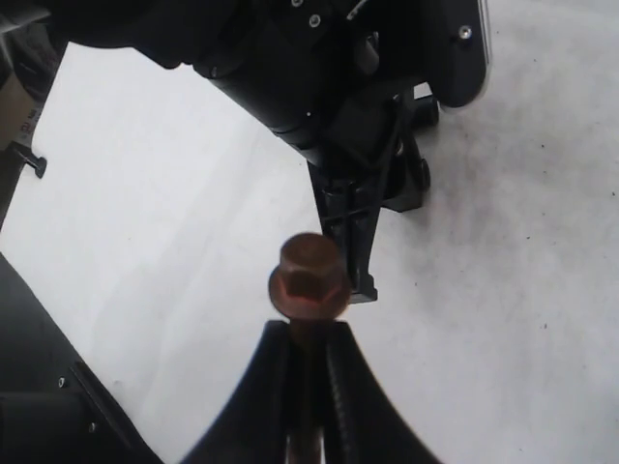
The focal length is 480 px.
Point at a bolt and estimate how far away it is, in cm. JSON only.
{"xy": [309, 276], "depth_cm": 9.3}
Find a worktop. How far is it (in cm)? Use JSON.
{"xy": [522, 291], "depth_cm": 28.2}
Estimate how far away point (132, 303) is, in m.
0.454
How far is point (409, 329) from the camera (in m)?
0.311
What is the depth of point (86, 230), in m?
0.518
